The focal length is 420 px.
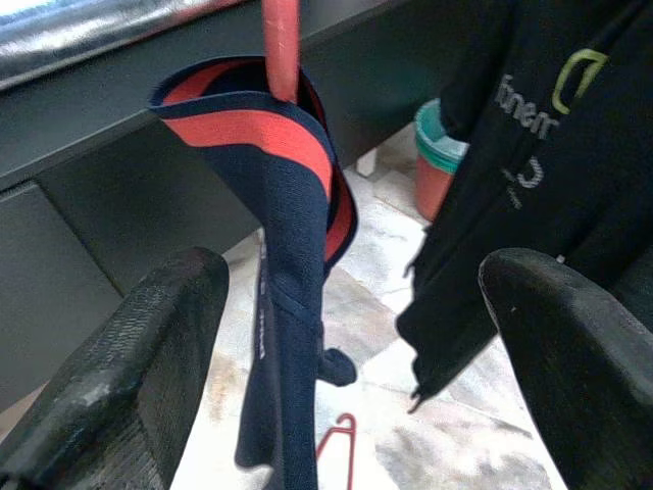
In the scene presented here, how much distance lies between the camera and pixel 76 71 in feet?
1.79

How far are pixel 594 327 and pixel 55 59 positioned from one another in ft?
2.19

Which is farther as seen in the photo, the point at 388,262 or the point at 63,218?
the point at 388,262

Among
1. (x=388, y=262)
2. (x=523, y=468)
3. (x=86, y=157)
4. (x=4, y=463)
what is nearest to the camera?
(x=4, y=463)

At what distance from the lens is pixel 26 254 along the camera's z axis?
0.48m

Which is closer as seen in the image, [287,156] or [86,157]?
[287,156]

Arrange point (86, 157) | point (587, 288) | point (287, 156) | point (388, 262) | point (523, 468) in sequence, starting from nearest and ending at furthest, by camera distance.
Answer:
point (587, 288), point (287, 156), point (86, 157), point (523, 468), point (388, 262)

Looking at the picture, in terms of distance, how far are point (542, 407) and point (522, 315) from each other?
1.8 centimetres

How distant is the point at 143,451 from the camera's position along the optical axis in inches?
2.37

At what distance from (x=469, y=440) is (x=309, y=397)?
758 millimetres

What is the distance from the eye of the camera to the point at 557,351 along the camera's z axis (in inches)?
2.84

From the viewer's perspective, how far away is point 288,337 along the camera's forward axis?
0.482 ft

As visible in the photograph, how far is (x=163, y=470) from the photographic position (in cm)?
6.6

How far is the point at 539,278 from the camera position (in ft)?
0.27

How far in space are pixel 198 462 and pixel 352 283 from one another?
0.48 m

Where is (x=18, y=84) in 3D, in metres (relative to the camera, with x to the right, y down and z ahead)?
(-0.398, -0.204, 0.525)

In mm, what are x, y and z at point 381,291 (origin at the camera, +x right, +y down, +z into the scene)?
(117, 111, 972)

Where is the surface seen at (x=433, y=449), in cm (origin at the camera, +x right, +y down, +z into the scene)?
(19.1, 38.6, 77.3)

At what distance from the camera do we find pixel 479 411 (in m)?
0.81

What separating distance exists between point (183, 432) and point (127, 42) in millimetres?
656

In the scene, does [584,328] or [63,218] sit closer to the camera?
[584,328]

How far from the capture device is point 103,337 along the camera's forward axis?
62mm

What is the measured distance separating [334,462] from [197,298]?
30.99 inches
